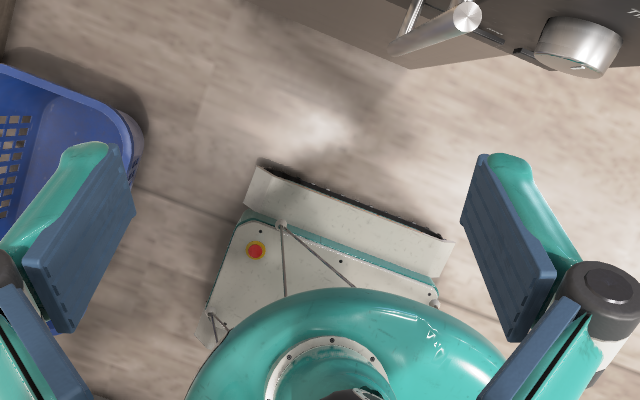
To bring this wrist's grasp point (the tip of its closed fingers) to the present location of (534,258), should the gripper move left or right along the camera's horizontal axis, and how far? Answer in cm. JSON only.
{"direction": "right", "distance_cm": 5.0}

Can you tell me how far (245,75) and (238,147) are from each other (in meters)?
0.191

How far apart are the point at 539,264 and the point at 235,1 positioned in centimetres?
124.8

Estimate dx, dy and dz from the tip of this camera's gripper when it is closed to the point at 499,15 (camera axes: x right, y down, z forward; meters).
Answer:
(0.122, -0.115, 0.173)

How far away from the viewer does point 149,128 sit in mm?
1278

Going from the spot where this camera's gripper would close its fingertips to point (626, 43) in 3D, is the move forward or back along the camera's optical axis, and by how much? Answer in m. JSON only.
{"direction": "forward", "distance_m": 0.129}

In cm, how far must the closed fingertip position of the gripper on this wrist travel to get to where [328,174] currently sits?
117.7

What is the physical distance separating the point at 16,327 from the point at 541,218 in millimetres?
106

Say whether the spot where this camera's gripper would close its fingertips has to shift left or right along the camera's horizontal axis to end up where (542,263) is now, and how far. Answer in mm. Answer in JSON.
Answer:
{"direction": "right", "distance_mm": 51}

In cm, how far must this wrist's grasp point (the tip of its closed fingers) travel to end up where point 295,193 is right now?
103.0

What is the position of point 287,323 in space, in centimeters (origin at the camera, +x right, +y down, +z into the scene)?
(-4.1, 15.4, 59.4)

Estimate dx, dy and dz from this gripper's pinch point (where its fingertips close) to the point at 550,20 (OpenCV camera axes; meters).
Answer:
(0.136, -0.096, 0.132)

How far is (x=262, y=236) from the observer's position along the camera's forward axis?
1.123 metres

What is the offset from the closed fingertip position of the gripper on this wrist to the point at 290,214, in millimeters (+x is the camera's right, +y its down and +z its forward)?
(-67, 41, 1041)

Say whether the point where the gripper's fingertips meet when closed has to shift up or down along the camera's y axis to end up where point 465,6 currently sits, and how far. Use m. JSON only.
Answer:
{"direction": "up", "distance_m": 0.071}

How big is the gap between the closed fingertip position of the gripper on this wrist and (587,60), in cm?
20.3

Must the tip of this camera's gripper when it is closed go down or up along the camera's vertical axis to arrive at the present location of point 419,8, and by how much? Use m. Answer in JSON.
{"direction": "up", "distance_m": 0.129}

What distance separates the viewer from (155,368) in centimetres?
144.9

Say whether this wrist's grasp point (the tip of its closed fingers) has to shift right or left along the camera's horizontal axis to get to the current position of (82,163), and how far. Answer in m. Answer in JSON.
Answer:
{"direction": "left", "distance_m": 0.053}

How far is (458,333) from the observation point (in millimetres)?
613
